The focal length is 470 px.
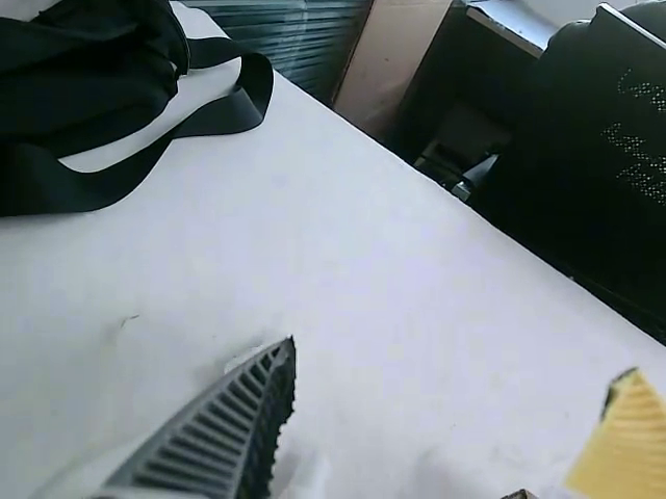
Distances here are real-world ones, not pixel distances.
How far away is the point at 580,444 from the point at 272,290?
0.767 feet

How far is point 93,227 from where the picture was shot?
28.5cm

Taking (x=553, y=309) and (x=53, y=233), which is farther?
(x=553, y=309)

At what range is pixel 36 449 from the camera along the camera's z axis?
198mm

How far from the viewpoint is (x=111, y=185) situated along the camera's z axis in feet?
0.992

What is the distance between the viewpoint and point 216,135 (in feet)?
1.302

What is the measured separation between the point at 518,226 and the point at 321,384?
499mm

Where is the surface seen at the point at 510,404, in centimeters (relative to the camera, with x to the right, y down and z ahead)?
(12.0, 10.5, 32.1)

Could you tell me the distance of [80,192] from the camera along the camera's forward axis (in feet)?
0.937

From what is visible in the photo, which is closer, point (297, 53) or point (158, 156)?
point (158, 156)

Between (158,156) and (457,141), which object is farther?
(457,141)

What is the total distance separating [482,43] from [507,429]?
4.669ft

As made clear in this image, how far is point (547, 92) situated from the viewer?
585 millimetres

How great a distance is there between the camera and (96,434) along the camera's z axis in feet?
0.692

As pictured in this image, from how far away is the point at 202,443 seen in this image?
8.4 centimetres

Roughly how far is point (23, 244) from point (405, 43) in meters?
1.053

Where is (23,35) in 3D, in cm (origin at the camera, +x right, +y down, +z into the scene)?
(-17.3, -12.0, 26.0)

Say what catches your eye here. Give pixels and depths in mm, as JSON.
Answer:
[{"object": "black bag", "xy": [94, 95], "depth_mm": 308}]
